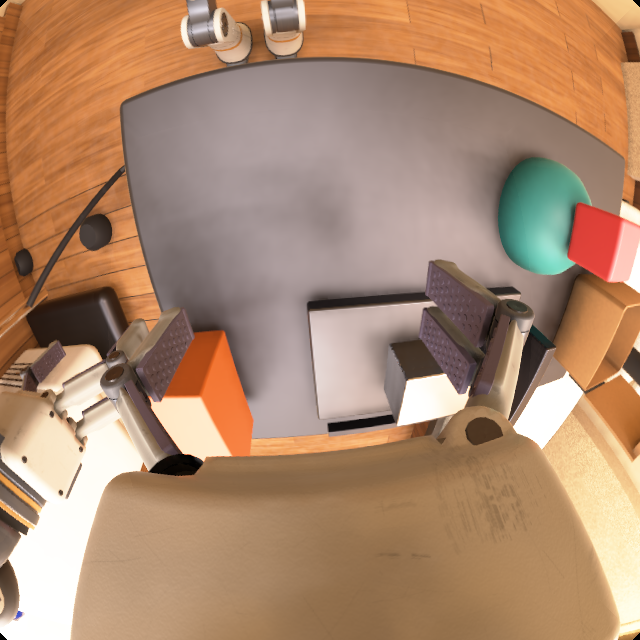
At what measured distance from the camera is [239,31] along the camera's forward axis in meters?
0.399

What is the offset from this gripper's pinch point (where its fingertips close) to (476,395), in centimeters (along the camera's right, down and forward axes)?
(4.3, 2.2, -7.6)

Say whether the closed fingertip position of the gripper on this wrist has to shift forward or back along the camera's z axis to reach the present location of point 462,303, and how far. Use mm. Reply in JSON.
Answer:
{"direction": "back", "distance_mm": 33}

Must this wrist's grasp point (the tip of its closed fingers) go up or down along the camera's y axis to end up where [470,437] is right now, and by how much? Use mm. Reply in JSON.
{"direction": "down", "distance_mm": 25}

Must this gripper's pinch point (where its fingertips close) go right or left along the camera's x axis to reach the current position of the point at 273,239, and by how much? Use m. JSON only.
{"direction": "left", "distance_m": 0.029}

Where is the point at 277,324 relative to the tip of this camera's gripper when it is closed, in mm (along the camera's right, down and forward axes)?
(-31, 9, 107)

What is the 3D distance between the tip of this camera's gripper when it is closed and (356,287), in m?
0.105

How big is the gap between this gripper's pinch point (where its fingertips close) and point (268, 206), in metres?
0.101

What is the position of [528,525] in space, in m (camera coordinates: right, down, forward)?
(0.029, 0.029, 0.021)

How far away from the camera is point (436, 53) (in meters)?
0.590

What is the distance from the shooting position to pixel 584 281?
0.725ft

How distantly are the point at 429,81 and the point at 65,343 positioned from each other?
1.564m

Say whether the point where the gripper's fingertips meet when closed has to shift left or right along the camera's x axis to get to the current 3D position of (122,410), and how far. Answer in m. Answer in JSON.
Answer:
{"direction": "left", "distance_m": 0.059}

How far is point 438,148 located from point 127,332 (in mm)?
275

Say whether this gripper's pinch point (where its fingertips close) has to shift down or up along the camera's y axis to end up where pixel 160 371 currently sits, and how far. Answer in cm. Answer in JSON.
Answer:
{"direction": "down", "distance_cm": 2.5}

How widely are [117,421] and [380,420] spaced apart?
1.112m

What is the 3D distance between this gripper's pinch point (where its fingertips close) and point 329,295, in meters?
0.099

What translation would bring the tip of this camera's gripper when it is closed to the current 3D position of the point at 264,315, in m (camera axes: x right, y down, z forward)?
(-0.042, 0.001, 0.102)

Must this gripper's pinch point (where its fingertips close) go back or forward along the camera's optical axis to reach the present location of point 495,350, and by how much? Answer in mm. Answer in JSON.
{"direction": "back", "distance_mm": 69}

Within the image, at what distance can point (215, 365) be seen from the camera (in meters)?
0.184
